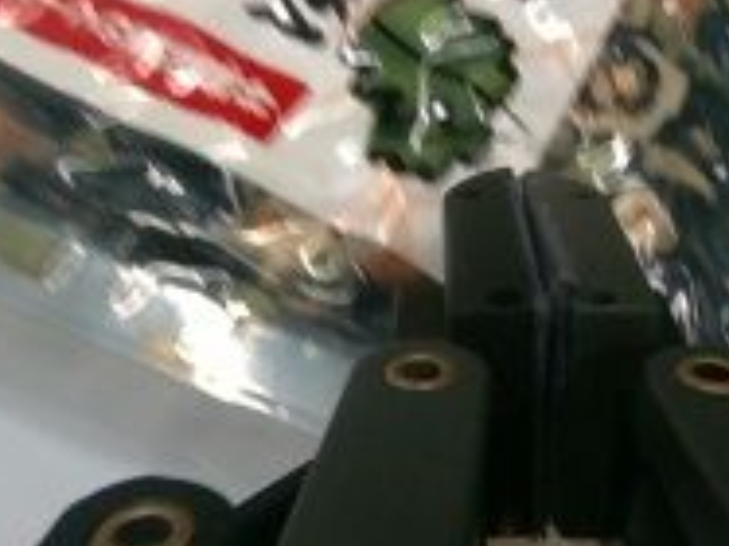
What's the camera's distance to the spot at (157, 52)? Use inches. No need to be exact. Roughly 5 inches.
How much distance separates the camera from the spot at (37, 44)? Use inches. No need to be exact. Roughly 5 inches.
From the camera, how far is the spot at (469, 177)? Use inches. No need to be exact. Roughly 4 inches.
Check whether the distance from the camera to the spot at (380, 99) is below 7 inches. Yes.
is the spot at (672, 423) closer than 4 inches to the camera Yes.
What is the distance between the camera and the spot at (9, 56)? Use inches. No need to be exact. Roughly 5 inches.
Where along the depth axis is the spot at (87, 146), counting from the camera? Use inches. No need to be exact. Roughly 5 inches.
